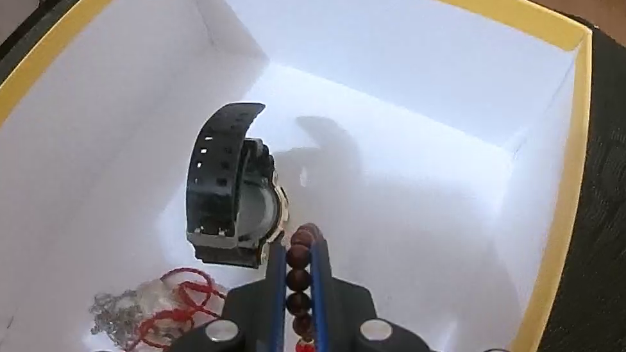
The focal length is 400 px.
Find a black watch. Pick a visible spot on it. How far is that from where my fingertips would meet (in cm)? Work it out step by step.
Where the fingertips would meet: at (303, 268), depth: about 12.9 cm
Black watch: at (227, 181), depth: about 16.5 cm
Ahead = object depth - fingertip depth = 16.5 - 12.9 = 3.6 cm
Right of the fingertips: about -3.2 cm
Down from the fingertips: about -2.7 cm
Straight-line distance = sqrt(ahead^2 + right^2 + down^2) = sqrt(3.6^2 + (-3.2)^2 + (-2.7)^2) = 5.5 cm
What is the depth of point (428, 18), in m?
0.170
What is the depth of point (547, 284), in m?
0.089
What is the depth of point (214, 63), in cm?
28.0
